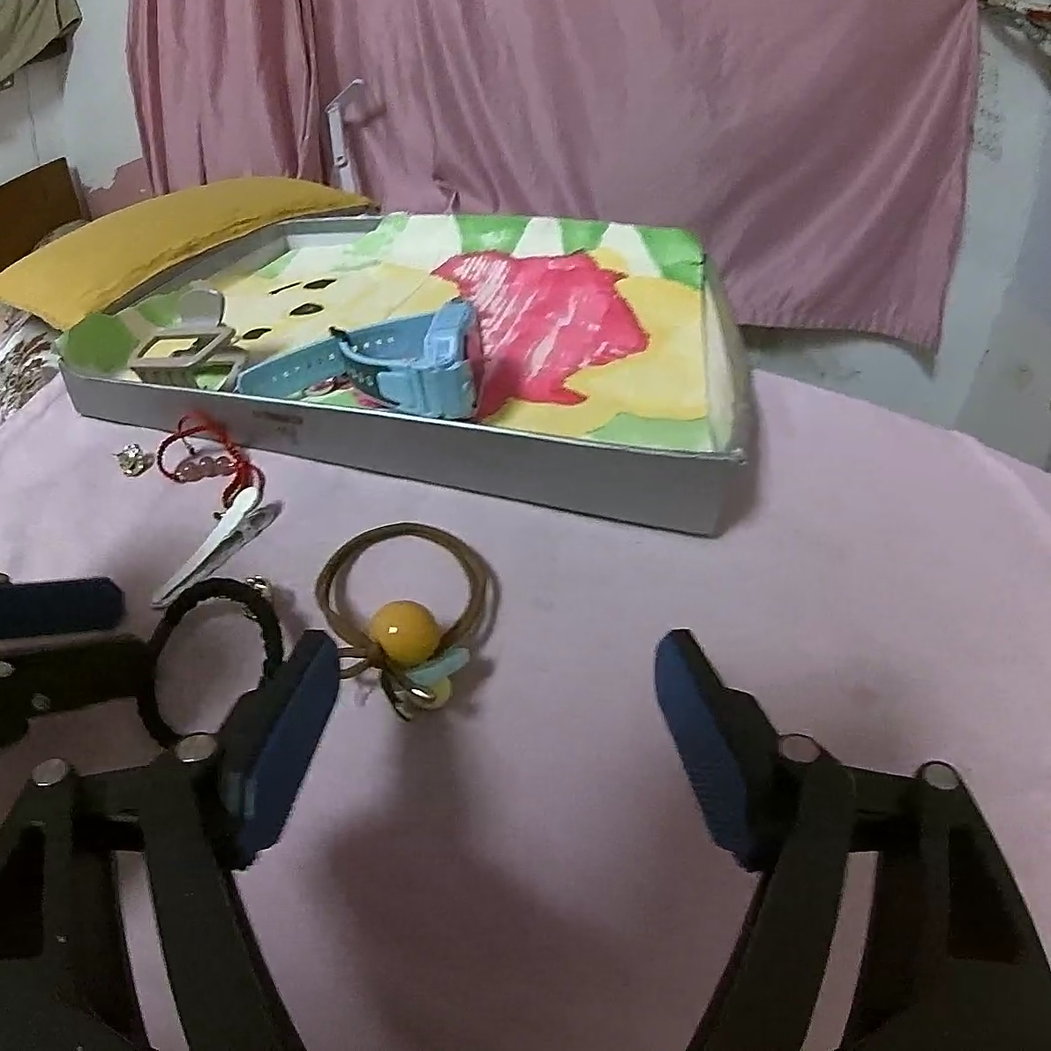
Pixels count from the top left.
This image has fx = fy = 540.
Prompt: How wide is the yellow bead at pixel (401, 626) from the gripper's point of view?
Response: 15 mm

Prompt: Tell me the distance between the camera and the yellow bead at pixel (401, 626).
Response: 133 mm

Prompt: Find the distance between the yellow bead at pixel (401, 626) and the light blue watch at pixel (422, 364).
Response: 106 mm

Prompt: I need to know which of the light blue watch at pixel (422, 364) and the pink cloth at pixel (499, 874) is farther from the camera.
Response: the light blue watch

